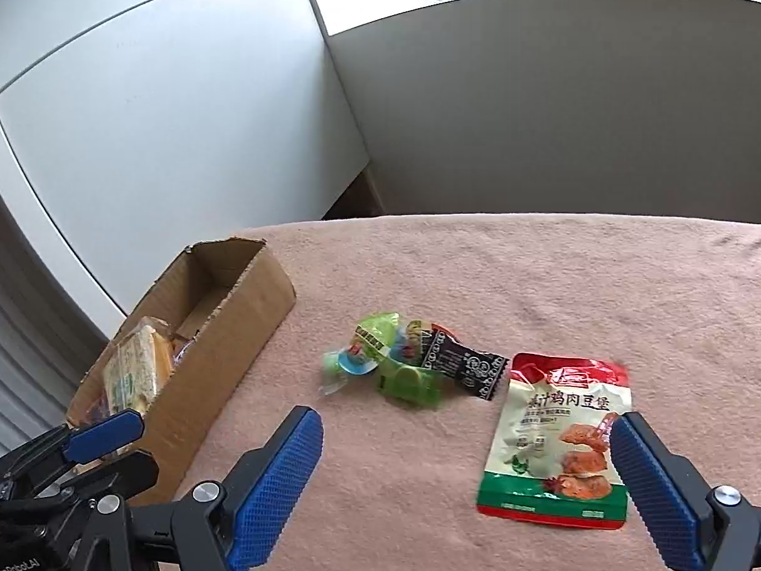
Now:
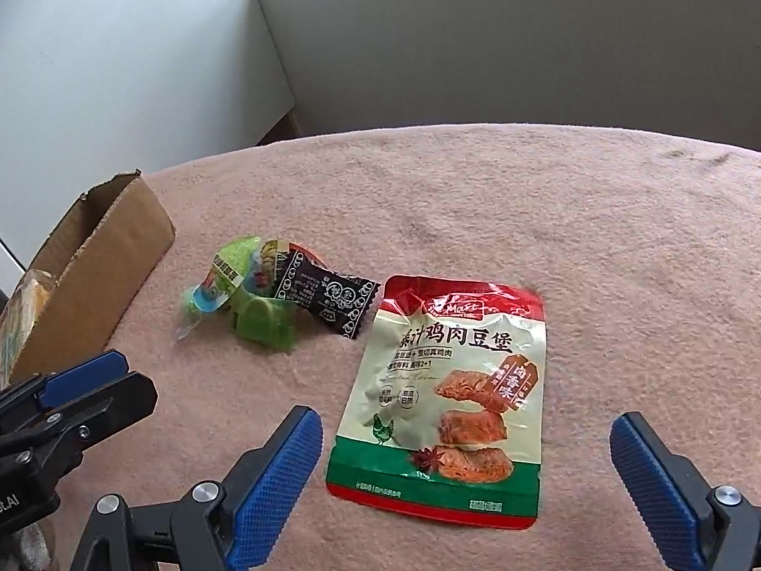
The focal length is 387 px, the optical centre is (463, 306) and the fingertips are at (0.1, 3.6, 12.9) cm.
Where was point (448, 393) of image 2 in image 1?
[568, 440]
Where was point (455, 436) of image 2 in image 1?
[573, 468]
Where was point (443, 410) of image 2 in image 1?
[565, 451]
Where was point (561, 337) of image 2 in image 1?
[640, 398]
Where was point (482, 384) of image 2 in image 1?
[591, 433]
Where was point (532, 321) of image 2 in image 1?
[621, 388]
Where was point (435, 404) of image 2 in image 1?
[559, 447]
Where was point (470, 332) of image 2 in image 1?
[582, 397]
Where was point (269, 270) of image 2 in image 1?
[415, 344]
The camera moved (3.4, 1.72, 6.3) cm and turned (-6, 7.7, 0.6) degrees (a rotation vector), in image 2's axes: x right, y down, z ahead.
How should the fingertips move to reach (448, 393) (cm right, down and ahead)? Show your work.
Same point in image 1: (568, 440)
Lens distortion: too large to triangulate
Depth ≈ 13.3 cm
Right of the camera = (x - centre x) × depth / focal length = (448 - 463) × 13.3 / 387 = -0.5 cm
Down from the camera = (y - centre y) × depth / focal length = (393 - 306) × 13.3 / 387 = 3.0 cm
Offset = (right, down, depth) - fingertips = (-0.5, 3.0, 13.3) - (0.1, 3.6, 12.9) = (-0.6, -0.6, 0.4) cm
Between the fingers? maybe
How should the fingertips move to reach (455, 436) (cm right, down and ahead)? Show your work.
Same point in image 1: (573, 468)
Lens distortion: too large to triangulate
Depth ≈ 12.7 cm
Right of the camera = (x - centre x) × depth / focal length = (455 - 463) × 12.7 / 387 = -0.3 cm
Down from the camera = (y - centre y) × depth / focal length = (436 - 306) × 12.7 / 387 = 4.3 cm
Offset = (right, down, depth) - fingertips = (-0.3, 4.3, 12.7) - (0.1, 3.6, 12.9) = (-0.4, 0.7, -0.2) cm
Between the fingers? yes
